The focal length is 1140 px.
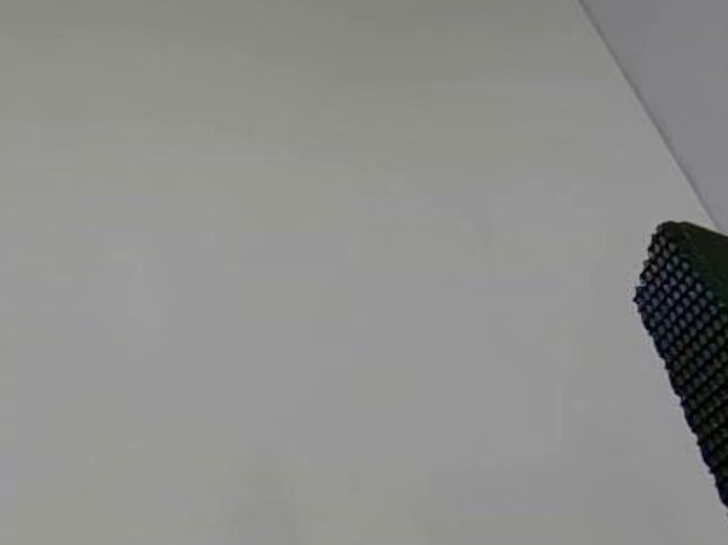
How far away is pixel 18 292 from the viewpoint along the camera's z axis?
40.6 cm

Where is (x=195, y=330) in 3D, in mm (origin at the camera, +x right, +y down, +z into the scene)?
(-62, 21, 409)

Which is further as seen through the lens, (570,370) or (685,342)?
(570,370)

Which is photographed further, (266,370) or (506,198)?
(506,198)

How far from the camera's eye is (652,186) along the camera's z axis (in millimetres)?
545

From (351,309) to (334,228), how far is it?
5.4 cm

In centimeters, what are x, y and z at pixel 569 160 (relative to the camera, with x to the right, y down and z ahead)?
(9.0, -5.1, 55.0)

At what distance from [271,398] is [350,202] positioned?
0.131m

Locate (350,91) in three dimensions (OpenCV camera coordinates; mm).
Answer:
(-9, -89, 570)

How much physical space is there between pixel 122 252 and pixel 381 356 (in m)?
0.108

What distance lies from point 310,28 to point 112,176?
180mm

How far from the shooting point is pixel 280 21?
0.617 m

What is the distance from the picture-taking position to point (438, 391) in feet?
1.349

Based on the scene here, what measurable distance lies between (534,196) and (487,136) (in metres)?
0.048

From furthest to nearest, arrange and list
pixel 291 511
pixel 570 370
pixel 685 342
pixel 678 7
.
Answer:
1. pixel 678 7
2. pixel 570 370
3. pixel 291 511
4. pixel 685 342

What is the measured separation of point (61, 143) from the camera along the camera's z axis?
49.4 centimetres

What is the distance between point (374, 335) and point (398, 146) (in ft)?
0.447

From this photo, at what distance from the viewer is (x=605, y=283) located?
0.483 meters

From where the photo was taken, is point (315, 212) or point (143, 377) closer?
point (143, 377)

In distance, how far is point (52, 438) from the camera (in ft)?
1.140

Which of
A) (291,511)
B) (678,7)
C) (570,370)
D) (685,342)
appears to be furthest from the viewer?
(678,7)

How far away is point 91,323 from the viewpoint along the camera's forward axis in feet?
1.313

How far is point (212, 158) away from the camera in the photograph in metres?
0.504
